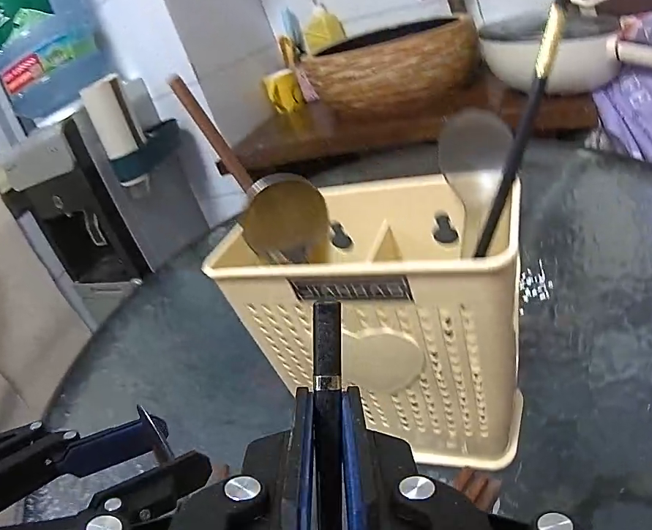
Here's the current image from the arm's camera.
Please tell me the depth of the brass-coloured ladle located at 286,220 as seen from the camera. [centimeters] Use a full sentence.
The brass-coloured ladle located at 286,220 appears at a camera distance of 23.9 cm.
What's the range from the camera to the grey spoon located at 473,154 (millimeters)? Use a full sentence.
The range from the camera to the grey spoon located at 473,154 is 193 mm.
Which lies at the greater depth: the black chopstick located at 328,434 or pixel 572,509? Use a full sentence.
Of the black chopstick located at 328,434 and pixel 572,509, the one farther from the camera is pixel 572,509.
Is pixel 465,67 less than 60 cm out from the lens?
No.
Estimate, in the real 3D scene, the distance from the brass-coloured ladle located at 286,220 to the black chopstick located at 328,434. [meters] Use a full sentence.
Between the brass-coloured ladle located at 286,220 and the black chopstick located at 328,434, the distance is 0.150 m.
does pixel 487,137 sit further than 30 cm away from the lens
No.
